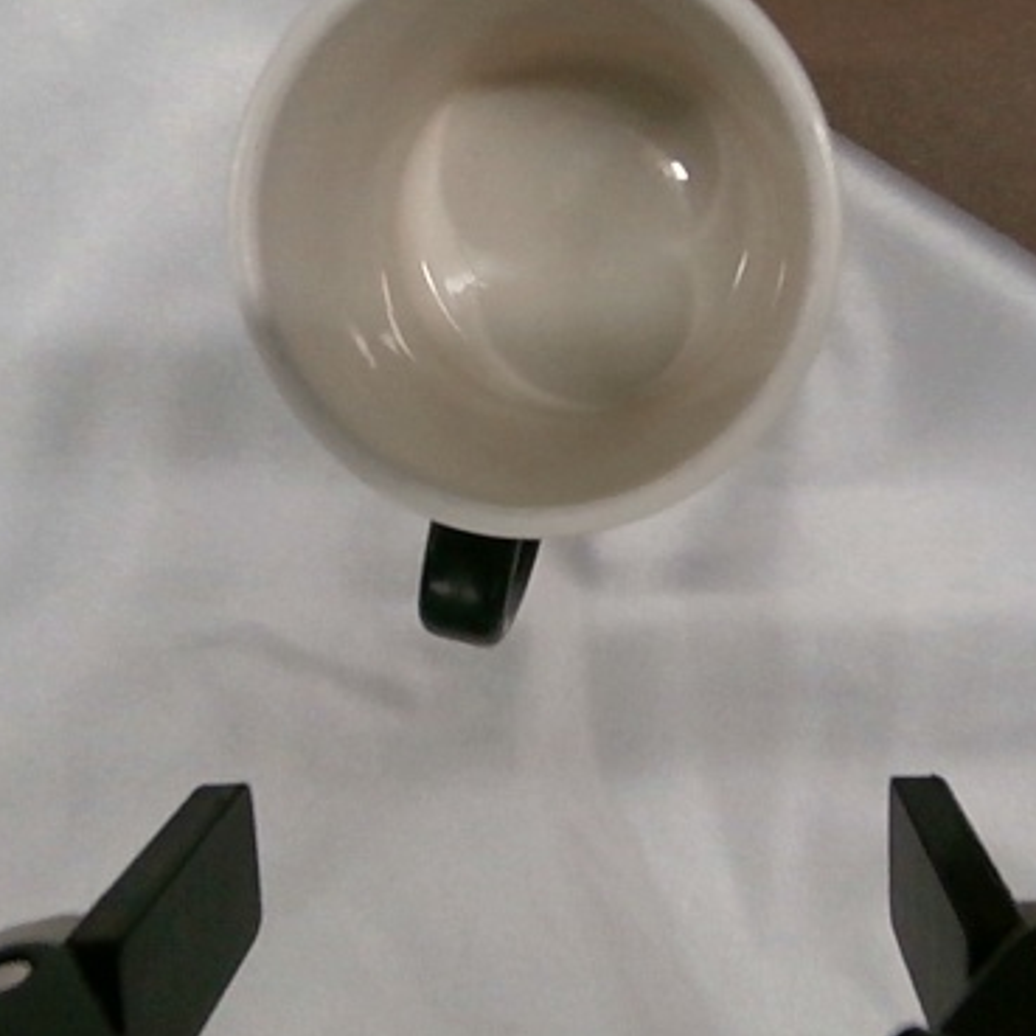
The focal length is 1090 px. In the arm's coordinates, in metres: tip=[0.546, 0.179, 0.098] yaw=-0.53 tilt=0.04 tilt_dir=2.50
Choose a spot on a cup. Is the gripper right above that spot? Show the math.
Cup: pixel (537, 192)
Where the gripper would land: (612, 610)
Offset right in the picture ≈ -0.015 m
Offset up in the picture ≈ 0.097 m
Picture right, in the arm's axes = (cos(yaw), sin(yaw)) = (cos(-0.53), sin(-0.53)) = (0.863, -0.506)
Picture up, in the arm's axes = (-sin(yaw), cos(yaw)) = (0.506, 0.863)
Move = offset right × picture right + offset up × picture up = -0.015 × (0.863, -0.506) + 0.097 × (0.506, 0.863) = (0.036, 0.091) m
Target = tip + move = (0.546, 0.179) + (0.036, 0.091) = (0.582, 0.270) m
Length of the move = √(0.036² + 0.091²) = 0.098 m
Lined up (within 0.02 m)? 0.098 ≥ 0.02, so no
